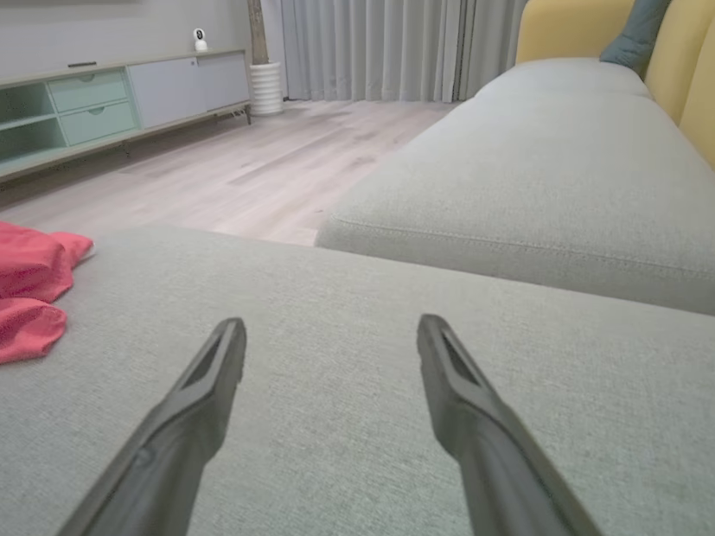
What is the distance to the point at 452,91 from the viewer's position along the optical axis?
11.431 feet

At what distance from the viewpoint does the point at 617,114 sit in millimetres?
1011

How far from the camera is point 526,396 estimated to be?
0.777 feet

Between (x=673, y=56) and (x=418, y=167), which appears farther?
(x=673, y=56)

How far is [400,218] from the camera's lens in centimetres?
58.3

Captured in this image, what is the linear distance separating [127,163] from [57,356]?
7.824ft

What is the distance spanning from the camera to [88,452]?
212 mm

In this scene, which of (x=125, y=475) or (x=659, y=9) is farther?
(x=659, y=9)

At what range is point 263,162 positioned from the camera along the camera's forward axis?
7.121 feet

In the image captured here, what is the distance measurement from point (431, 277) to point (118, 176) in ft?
7.207

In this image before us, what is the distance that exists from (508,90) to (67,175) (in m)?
2.169

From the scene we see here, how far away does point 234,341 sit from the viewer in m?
0.098

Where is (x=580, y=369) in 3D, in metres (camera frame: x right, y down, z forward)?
(0.131, 0.060, 0.256)

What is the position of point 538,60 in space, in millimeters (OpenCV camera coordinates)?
(984, -1135, 2458)

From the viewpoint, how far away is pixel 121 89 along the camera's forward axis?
84.64 inches

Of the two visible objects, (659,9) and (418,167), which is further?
(659,9)

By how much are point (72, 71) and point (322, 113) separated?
5.860ft

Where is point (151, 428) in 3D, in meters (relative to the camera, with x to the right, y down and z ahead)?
(-0.036, 0.028, 0.071)

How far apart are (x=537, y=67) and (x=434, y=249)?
1.813m

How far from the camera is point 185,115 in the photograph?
2.555 metres

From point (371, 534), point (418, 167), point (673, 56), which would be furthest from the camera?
point (673, 56)

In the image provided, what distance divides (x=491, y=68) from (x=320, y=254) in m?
3.441

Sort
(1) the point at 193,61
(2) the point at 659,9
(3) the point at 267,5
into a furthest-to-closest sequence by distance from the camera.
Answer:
(3) the point at 267,5 > (1) the point at 193,61 > (2) the point at 659,9
